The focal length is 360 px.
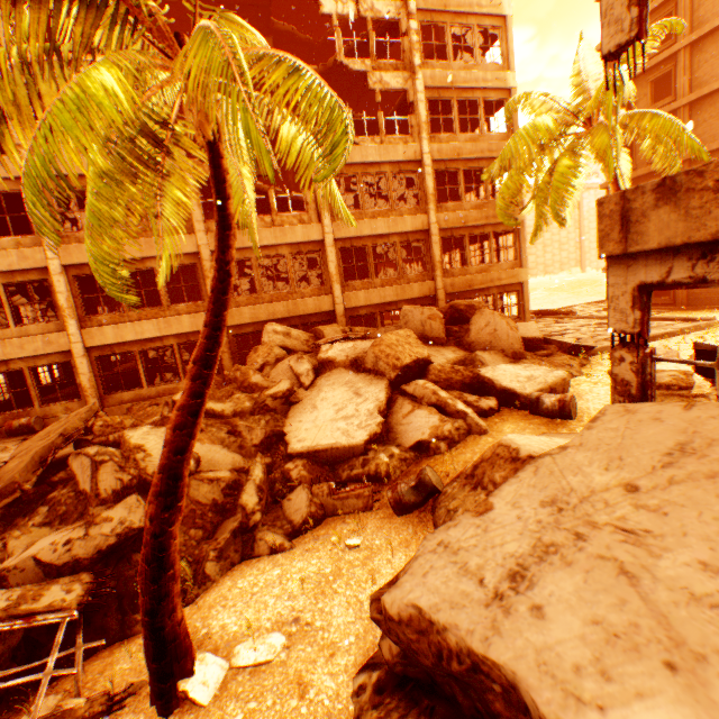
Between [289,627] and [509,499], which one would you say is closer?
[509,499]

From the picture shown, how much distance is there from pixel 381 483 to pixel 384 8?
18.9 m

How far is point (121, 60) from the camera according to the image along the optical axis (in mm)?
3463

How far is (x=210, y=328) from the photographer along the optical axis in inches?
157

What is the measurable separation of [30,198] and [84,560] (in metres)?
4.64

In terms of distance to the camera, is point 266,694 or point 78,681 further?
point 78,681

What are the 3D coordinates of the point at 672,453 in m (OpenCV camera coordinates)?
(2.30, 0.69, 2.65)

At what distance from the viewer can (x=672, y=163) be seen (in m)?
12.7

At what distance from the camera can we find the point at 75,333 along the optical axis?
13.2 meters

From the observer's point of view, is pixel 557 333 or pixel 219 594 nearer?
pixel 219 594

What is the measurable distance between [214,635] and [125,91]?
5796mm

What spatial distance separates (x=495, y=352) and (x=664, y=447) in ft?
30.5

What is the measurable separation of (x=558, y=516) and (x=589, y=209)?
3568 inches

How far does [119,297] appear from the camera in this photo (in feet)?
14.8

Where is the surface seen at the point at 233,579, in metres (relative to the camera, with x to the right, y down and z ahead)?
(-1.86, 3.24, 5.30)

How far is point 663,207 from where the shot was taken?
353 centimetres

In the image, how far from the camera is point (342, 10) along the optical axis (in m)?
14.6

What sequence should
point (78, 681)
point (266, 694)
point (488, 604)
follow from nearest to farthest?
point (488, 604) → point (266, 694) → point (78, 681)

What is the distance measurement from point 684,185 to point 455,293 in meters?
14.5

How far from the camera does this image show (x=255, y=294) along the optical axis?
15016mm

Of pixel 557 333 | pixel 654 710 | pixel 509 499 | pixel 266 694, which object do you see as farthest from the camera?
pixel 557 333

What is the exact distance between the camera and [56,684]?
414cm

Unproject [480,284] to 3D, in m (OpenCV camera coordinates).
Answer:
(5.98, -3.70, 17.80)
